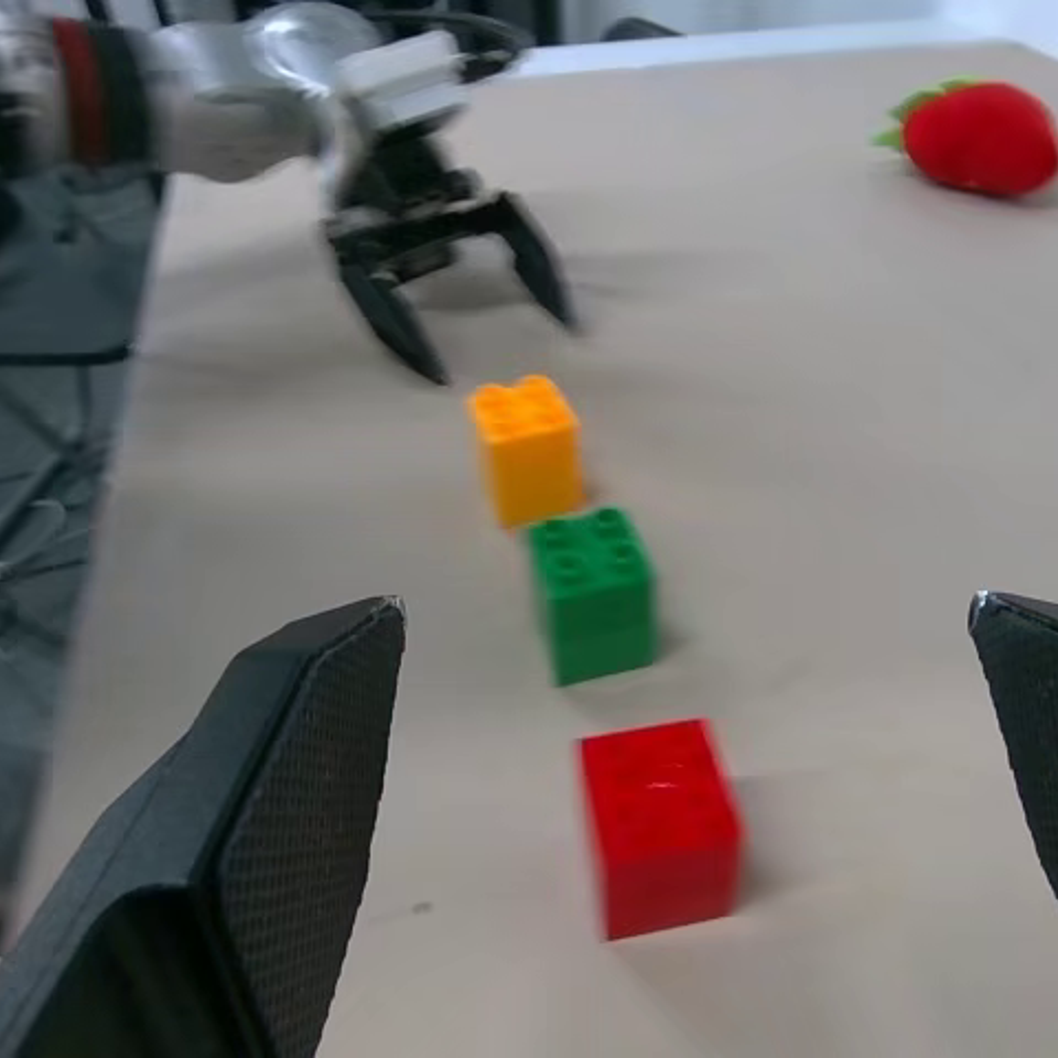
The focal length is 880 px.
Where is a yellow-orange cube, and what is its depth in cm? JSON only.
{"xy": [525, 424], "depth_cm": 28.8}
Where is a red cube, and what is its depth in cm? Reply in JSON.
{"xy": [664, 821], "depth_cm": 17.6}
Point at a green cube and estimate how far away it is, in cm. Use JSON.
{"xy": [596, 585], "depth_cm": 23.1}
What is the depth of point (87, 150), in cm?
35.9
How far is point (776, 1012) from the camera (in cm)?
18.0
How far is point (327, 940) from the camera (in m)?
0.075
